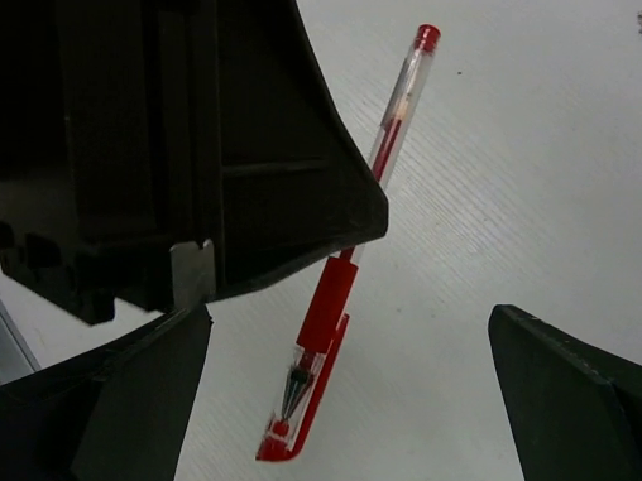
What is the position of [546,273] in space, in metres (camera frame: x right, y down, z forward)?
(0.128, 0.019, 0.276)

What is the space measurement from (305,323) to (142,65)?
0.333 feet

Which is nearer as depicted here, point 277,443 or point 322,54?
point 277,443

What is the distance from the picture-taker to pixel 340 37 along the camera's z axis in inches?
13.51

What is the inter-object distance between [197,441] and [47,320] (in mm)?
129

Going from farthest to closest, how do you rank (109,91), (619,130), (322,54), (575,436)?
(322,54) > (619,130) > (575,436) > (109,91)

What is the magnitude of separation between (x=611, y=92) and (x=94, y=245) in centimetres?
32.6

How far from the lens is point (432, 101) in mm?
318

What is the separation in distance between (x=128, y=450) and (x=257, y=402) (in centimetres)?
19.3

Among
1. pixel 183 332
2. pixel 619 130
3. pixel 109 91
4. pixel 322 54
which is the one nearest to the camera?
pixel 109 91

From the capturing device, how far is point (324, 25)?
34.8cm

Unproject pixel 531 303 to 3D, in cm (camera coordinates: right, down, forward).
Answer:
(11.8, 3.5, 27.2)

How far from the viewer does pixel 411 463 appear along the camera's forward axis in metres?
0.262

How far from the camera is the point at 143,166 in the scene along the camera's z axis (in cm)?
6.8

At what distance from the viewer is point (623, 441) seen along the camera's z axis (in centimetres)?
7.3

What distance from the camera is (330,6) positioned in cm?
35.2

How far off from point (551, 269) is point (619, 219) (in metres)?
0.050

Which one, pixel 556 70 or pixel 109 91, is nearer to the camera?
pixel 109 91

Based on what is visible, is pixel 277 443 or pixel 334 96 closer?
pixel 277 443

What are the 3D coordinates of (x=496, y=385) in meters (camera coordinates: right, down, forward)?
(0.095, 0.079, 0.264)

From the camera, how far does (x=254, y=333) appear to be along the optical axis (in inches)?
11.70

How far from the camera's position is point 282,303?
11.77 inches
